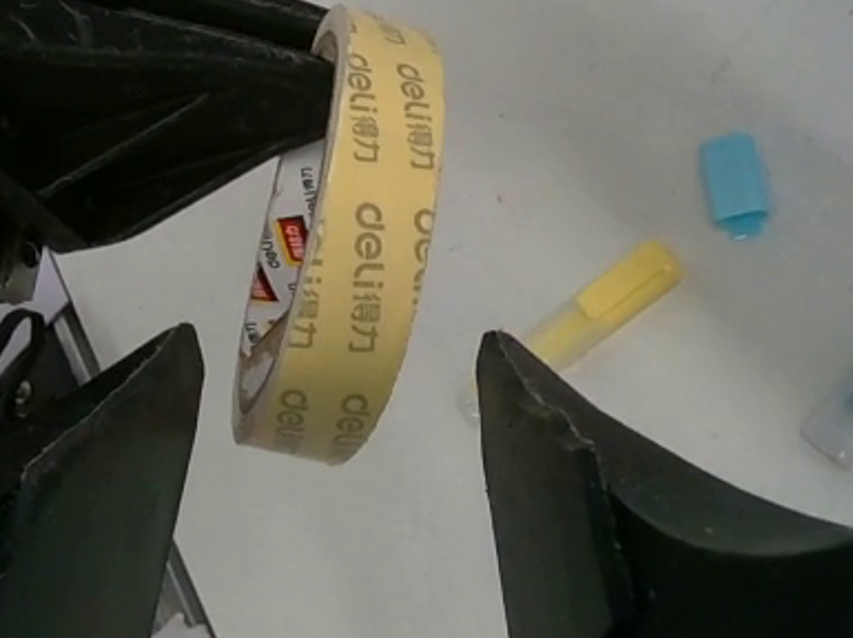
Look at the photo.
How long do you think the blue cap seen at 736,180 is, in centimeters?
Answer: about 4.6 centimeters
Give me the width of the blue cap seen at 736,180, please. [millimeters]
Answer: about 25 millimeters
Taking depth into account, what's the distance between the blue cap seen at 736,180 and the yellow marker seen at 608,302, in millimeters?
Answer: about 76 millimeters
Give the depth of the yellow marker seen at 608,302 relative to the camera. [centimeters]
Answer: about 39.0 centimeters
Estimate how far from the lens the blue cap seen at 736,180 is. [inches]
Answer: about 14.7 inches
